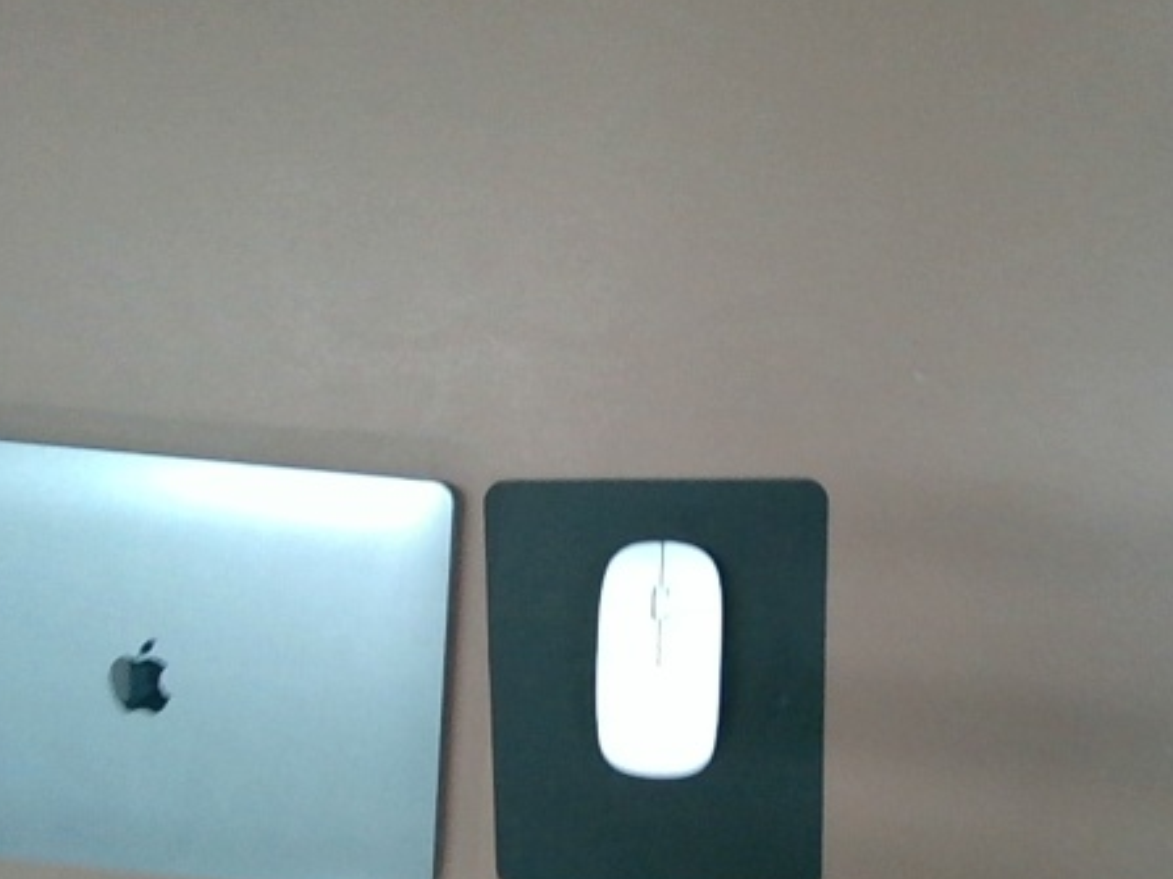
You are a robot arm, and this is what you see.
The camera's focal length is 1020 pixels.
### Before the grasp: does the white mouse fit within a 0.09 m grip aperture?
yes

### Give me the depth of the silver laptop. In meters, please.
0.494

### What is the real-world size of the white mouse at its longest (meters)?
0.114

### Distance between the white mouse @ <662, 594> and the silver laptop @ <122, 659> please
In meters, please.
0.267

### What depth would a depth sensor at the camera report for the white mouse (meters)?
0.476

